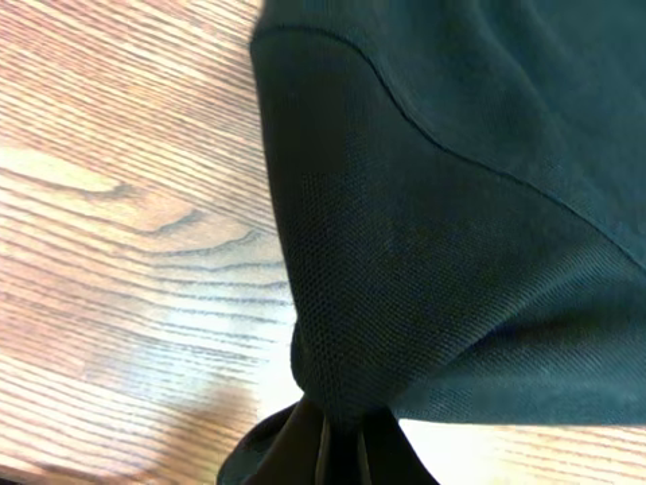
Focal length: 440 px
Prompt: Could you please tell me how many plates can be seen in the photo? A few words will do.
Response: None are visible.

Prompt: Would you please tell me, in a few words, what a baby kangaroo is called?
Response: A joey

Prompt: Camera distance of pixel <45, 46>? Answer in metres. A rough figure will do.
Response: 0.21 m

Prompt: Quick sanity check: pixel <174, 53> more than 0.4 m out from the camera? True or false?
Response: false

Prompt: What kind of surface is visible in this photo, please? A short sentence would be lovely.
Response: It is a light brown surface with a striped wood grain.

Prompt: How much distance separates the camera from the cloth at <491, 202>? Answer in metres. A rough figure will do.
Response: 0.21 m

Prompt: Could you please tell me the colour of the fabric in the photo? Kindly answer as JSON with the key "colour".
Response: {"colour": "black"}

